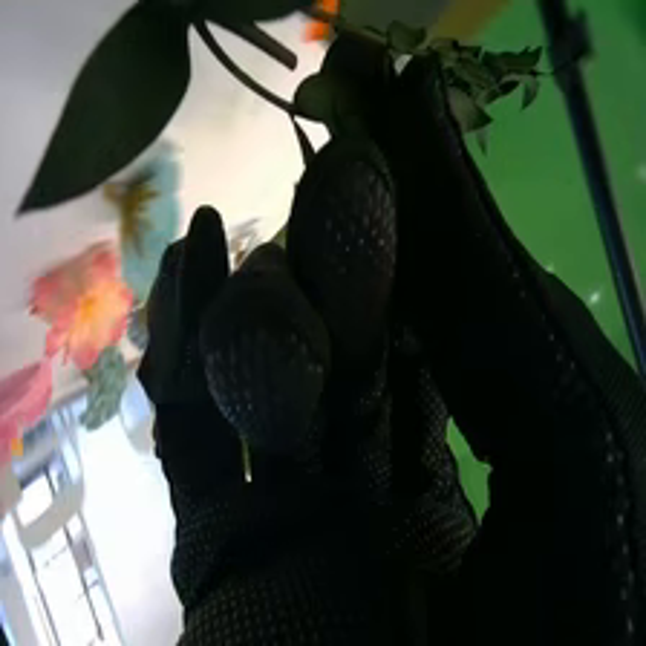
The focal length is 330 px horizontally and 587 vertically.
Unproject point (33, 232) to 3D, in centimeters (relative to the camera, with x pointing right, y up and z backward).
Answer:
(-11.6, 2.0, -12.8)

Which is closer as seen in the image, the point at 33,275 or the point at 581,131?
the point at 33,275

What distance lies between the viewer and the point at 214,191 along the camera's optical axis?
0.201 metres

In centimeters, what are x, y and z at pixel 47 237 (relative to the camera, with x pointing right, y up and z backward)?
(-11.6, 1.9, -13.5)

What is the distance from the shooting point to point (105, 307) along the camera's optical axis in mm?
170

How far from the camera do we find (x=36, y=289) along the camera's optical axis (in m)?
0.152

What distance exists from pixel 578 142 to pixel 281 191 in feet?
1.066

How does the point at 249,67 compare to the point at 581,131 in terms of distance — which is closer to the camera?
the point at 249,67

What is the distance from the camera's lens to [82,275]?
158 millimetres

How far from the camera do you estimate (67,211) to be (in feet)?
0.431

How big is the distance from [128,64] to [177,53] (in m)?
0.016

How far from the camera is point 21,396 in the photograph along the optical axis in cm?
20.4

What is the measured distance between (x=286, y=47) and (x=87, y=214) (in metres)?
0.096

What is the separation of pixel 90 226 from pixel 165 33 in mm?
75

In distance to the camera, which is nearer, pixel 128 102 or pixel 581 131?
pixel 128 102

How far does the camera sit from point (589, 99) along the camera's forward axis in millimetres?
343

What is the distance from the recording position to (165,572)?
2867 millimetres

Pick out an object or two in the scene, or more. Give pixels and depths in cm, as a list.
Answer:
- leafy sprig (119,105): 11.1 cm
